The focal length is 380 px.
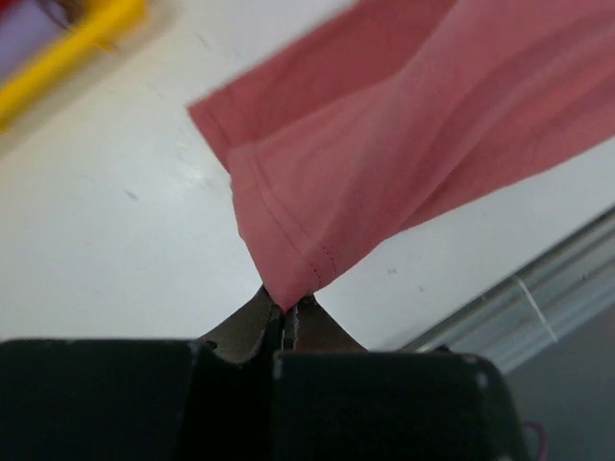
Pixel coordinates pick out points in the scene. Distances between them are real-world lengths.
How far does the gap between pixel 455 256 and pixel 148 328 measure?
34.5cm

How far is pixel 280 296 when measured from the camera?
0.362 feet

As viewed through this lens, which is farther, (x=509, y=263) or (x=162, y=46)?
(x=509, y=263)

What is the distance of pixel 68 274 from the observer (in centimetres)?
39.4

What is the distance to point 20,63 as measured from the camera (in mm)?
300

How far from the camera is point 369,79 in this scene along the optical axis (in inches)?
14.02

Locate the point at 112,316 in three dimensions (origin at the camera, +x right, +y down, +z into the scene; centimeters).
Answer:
(-21.0, 9.1, 40.6)

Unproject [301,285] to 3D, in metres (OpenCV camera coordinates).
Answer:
(-0.002, 0.017, 0.122)

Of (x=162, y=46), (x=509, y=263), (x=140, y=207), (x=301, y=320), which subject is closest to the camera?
(x=301, y=320)

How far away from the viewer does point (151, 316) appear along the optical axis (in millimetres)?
408

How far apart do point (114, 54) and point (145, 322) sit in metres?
0.27

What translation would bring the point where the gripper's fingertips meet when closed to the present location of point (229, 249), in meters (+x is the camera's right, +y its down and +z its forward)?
(-0.075, -0.001, 0.246)

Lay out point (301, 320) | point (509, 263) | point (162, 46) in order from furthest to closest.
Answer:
point (509, 263) > point (162, 46) > point (301, 320)

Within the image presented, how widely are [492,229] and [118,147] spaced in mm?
396

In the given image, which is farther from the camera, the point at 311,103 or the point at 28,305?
the point at 28,305

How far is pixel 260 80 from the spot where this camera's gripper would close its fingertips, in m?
0.27

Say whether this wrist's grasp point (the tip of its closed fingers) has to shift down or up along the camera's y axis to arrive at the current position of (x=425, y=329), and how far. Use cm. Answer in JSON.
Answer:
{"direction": "down", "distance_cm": 9.3}

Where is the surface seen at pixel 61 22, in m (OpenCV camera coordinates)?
(-0.193, -0.166, 0.293)

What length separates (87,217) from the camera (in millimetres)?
382

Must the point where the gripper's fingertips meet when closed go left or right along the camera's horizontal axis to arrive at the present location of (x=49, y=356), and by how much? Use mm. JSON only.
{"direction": "left", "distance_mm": 17}

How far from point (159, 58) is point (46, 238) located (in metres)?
0.22

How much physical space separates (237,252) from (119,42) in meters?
0.23

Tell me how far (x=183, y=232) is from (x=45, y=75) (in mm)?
176

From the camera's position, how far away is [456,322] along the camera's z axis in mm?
426

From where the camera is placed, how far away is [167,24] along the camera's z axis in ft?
1.14

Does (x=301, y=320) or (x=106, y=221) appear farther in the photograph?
(x=106, y=221)

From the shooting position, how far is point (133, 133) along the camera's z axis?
0.37m
